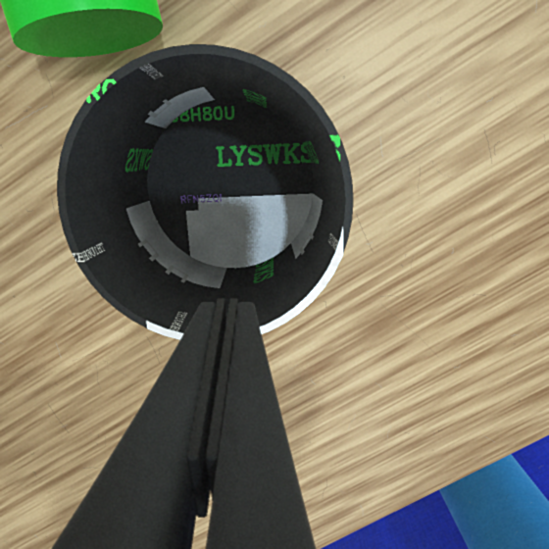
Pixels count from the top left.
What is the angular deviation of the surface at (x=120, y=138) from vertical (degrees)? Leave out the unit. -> 2
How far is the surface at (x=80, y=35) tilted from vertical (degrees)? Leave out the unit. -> 0
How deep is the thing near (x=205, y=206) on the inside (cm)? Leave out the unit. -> 7.3
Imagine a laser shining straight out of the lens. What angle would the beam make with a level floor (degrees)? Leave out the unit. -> 75
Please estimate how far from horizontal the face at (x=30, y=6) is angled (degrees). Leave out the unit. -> 19
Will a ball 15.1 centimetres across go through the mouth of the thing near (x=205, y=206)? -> no
